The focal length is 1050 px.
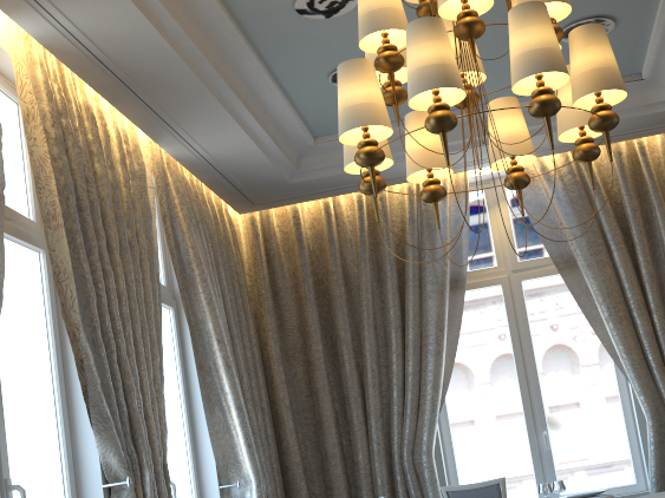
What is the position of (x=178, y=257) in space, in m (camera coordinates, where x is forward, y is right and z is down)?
(8.77, -1.26, 0.08)

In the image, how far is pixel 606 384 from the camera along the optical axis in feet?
52.9

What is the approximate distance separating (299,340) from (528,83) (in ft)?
19.6

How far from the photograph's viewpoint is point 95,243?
675 cm

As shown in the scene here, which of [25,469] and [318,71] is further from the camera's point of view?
[318,71]

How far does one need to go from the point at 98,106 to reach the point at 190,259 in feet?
5.44

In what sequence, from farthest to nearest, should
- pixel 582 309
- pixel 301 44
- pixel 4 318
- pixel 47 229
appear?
pixel 582 309 > pixel 301 44 > pixel 4 318 > pixel 47 229

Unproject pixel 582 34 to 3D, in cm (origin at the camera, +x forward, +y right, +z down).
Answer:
(493, 117, -100)

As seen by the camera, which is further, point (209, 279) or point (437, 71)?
point (209, 279)

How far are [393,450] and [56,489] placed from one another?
386 centimetres

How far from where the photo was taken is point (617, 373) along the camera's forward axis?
9902 millimetres

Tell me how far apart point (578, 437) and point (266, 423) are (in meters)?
7.82

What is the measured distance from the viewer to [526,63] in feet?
14.9

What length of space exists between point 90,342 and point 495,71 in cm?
399

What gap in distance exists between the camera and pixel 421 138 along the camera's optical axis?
5668mm

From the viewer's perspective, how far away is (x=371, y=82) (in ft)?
16.2

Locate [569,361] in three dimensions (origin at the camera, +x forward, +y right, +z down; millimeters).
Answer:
(16307, 3754, 1778)

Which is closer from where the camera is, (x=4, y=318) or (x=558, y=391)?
(x=4, y=318)

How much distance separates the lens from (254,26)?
721cm

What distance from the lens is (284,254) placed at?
10.6 metres

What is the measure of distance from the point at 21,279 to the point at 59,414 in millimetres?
962

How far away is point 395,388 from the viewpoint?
386 inches

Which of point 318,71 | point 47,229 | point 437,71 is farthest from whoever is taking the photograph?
point 318,71
